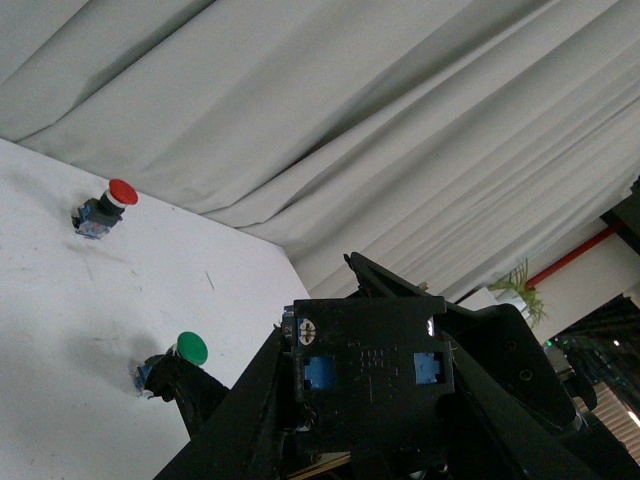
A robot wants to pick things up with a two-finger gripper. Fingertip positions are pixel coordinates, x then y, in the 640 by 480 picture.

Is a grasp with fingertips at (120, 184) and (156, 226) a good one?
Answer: No

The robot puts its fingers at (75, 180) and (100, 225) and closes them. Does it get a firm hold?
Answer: No

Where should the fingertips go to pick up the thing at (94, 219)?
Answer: [[84, 199], [130, 211]]

